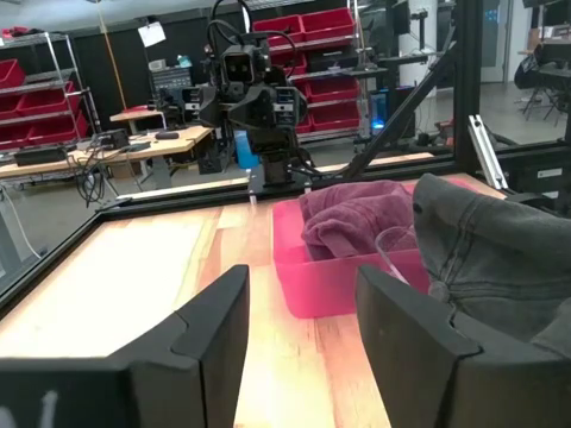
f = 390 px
Is the dark cloth seen at (540, 272) to the gripper's left or to its right? Reply in plain English. Answer: I'd say right.
How much farther forward along the approach axis is the dark cloth seen at (540, 272) than the fingertips, in mm? Reply in plain English. Answer: Around 129 millimetres forward.
